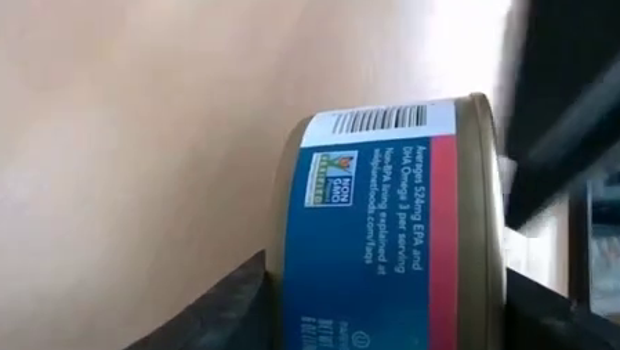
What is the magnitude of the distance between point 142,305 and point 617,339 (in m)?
0.096

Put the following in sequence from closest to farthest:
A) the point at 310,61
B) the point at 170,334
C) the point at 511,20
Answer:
the point at 170,334
the point at 310,61
the point at 511,20

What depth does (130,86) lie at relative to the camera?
0.114 m

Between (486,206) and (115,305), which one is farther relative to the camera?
(115,305)

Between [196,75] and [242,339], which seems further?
[196,75]

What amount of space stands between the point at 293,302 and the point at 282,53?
0.338 feet

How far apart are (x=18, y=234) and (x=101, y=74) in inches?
1.65

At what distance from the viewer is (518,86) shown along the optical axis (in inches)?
4.54

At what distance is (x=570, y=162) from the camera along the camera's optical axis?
0.489 ft

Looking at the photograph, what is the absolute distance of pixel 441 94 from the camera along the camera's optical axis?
27.6 cm

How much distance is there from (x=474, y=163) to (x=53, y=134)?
0.088m

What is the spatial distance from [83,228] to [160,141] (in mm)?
30

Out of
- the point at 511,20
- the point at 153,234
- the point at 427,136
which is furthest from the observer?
the point at 511,20

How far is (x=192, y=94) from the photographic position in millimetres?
129

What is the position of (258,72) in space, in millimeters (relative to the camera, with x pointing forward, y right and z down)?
(152, -17, -34)

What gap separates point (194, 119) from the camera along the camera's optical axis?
0.421 ft

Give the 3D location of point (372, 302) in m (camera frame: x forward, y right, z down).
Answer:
(0.080, 0.011, 0.023)

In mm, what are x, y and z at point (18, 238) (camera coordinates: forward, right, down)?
(90, -59, 13)

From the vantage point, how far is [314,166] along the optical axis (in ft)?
0.309

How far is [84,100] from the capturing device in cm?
10.5

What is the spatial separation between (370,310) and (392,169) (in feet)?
0.089

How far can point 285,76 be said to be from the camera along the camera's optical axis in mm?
162

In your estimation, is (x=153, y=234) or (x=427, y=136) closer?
(x=427, y=136)
